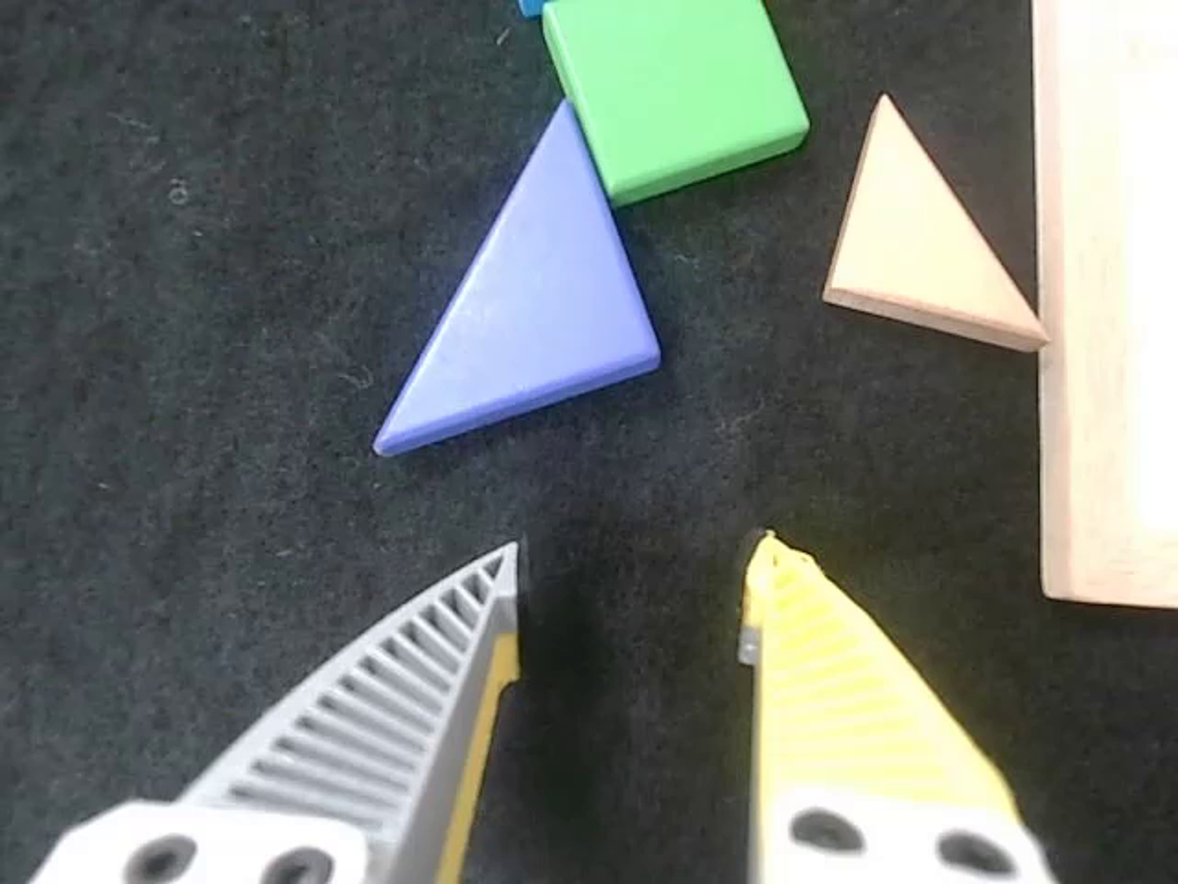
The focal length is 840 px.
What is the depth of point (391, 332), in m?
0.144
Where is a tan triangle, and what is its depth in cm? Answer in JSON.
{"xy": [915, 242], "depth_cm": 13.4}
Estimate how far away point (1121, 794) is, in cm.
12.9
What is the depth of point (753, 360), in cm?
14.1
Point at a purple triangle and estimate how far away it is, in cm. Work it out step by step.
Position in the image: (536, 304)
Endpoints: (466, 274), (645, 373)
Size in pixels = √((645 - 466)² + (373 - 274)²) = 205 px
Real size ≈ 3.3 cm
Distance from the camera = focal length · real size / size in pixels = 840 · 3.3 / 205 = 13.5 cm
